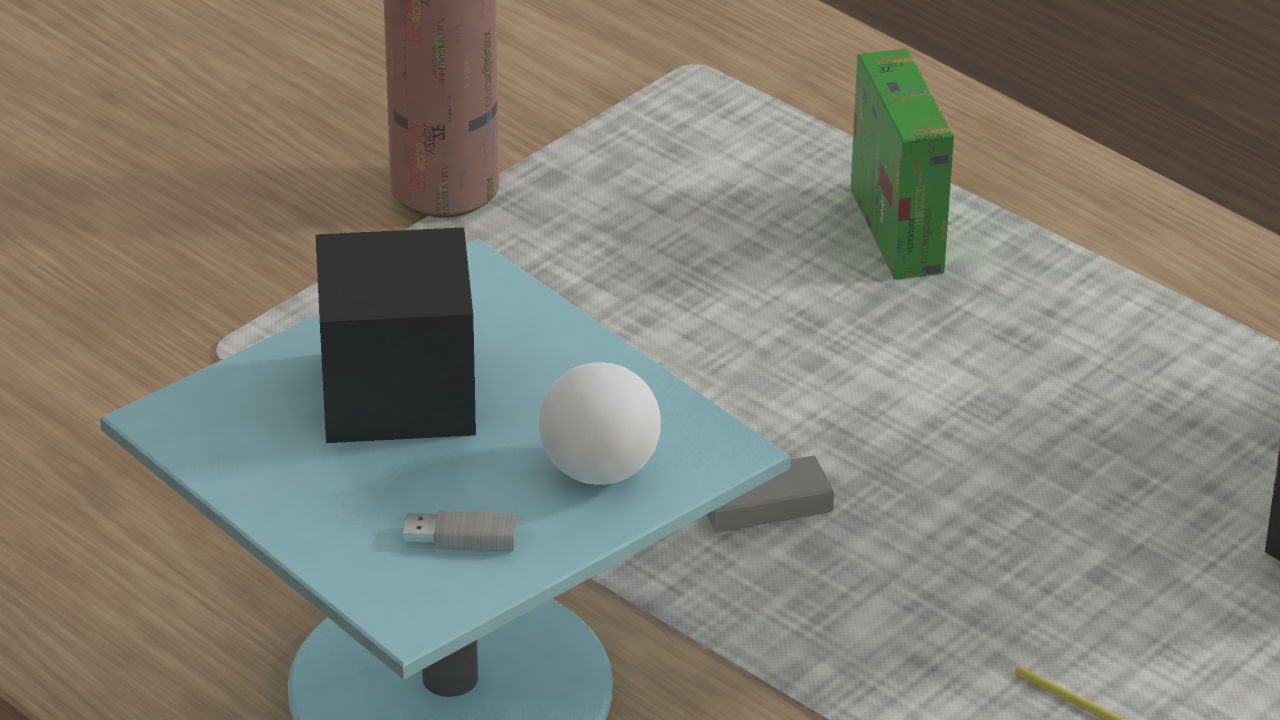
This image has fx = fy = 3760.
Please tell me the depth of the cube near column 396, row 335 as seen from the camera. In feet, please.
about 4.7 feet
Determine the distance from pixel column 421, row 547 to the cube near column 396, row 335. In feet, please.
about 0.3 feet
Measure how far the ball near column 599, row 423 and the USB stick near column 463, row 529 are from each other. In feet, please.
about 0.2 feet
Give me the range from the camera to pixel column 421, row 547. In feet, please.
about 4.7 feet
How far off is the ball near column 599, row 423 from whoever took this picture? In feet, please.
about 4.7 feet
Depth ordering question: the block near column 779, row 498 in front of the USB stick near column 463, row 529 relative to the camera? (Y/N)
N
